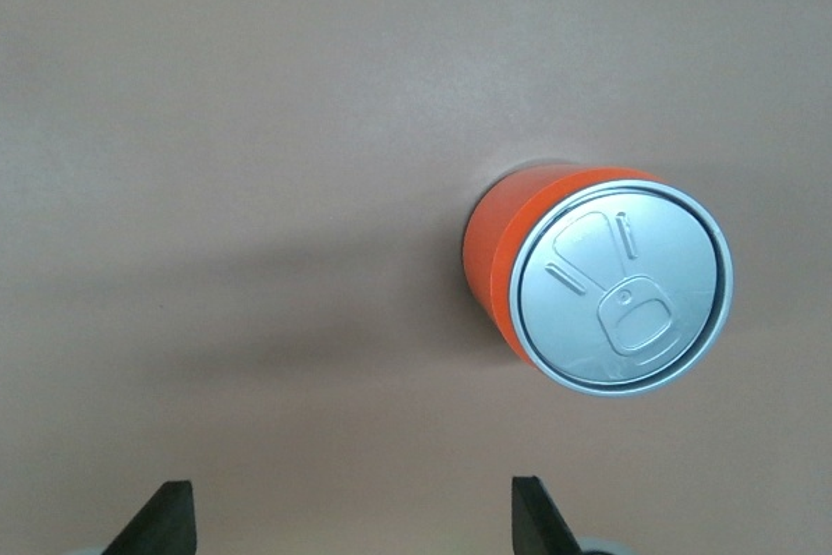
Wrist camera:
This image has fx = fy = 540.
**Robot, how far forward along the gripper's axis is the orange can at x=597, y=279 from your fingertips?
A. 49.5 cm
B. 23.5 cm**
B.

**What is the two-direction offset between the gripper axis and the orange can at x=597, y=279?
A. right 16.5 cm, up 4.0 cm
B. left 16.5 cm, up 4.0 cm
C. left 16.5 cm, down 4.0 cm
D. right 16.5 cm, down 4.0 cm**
A.

